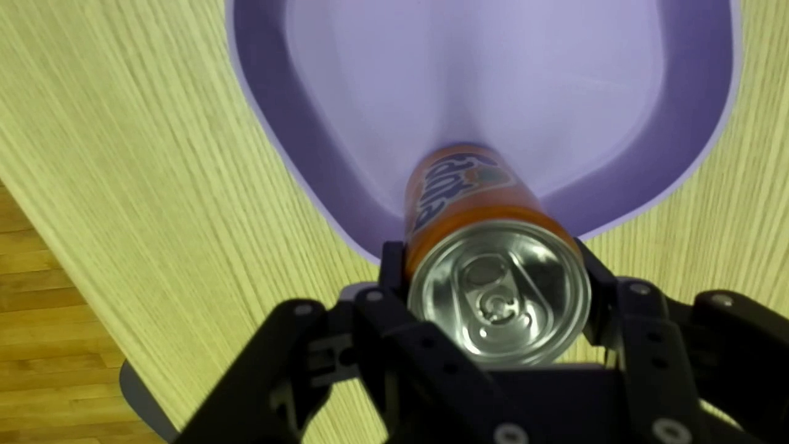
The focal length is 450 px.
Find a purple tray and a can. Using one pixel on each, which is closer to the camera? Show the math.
Purple tray: at (582, 84), depth ~ 20.5 cm
Can: at (497, 276), depth ~ 13.6 cm
Depths: 13.6 < 20.5
Closer to the camera: can
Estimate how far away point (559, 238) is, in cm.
13.3
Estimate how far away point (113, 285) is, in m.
0.274
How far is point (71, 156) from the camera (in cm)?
23.4
